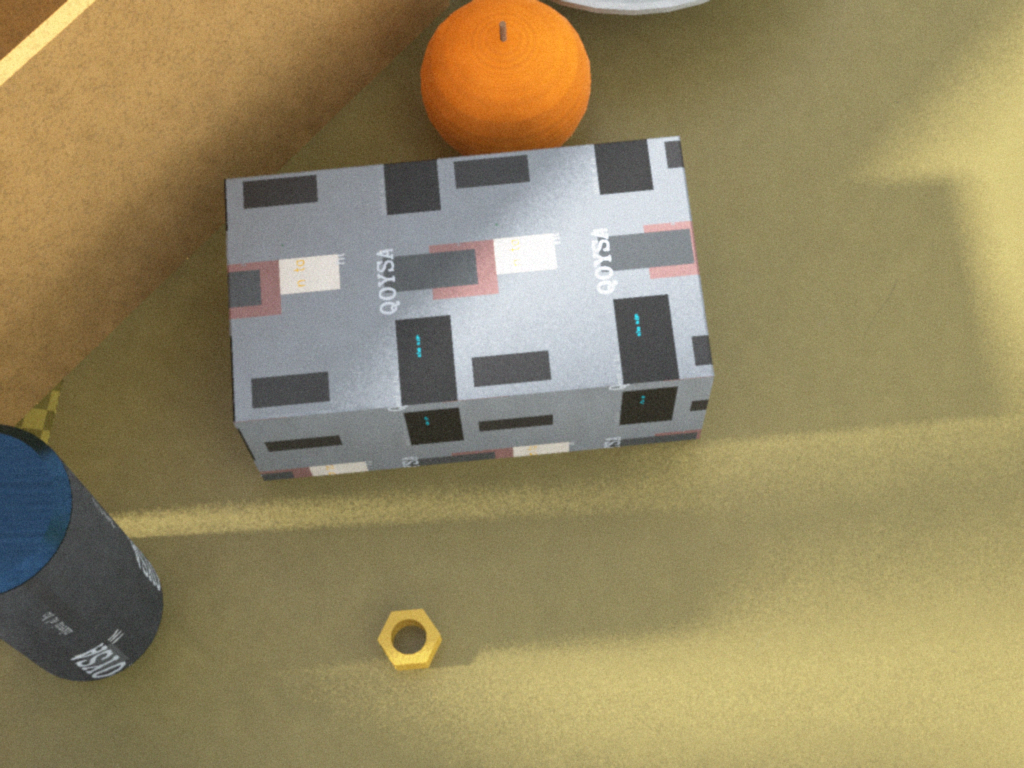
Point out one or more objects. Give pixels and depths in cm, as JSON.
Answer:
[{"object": "can", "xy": [68, 570], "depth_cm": 51.8}]

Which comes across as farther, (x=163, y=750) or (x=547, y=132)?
(x=547, y=132)

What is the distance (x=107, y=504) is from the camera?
643mm

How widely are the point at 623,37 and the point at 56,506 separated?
0.323 metres

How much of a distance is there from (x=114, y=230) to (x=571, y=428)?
17.8 centimetres

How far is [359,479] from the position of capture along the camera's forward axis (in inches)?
25.37

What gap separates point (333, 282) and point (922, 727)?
0.844 feet

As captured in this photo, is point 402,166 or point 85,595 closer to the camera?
point 85,595

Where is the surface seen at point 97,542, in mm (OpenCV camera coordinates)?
(-128, 49, 536)

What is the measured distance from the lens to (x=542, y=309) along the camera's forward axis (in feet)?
1.946

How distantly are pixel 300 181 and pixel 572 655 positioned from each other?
0.636ft

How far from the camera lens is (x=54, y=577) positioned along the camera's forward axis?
51.2cm

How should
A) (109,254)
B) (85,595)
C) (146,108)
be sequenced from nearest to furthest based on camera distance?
1. (85,595)
2. (146,108)
3. (109,254)

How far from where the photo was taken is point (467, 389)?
58.4 cm

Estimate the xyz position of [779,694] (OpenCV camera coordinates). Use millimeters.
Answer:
(94, 110, 612)

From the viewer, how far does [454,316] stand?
0.593 metres

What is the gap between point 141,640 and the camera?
60.9cm

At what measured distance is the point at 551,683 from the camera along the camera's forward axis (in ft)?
2.020
